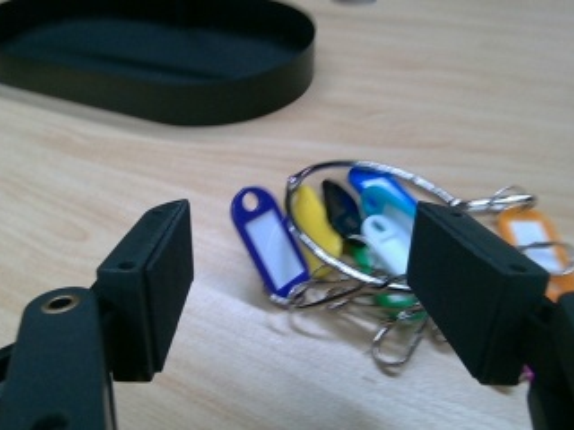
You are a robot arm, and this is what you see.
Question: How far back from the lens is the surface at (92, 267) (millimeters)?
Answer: 166 mm

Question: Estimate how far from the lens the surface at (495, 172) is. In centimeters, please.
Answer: 20.9 cm

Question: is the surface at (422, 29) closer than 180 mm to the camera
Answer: no

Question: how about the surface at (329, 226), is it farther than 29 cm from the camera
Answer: no

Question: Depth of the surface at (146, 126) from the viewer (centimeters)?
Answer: 24.4 cm

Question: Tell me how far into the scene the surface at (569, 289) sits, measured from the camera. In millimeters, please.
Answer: 157 mm

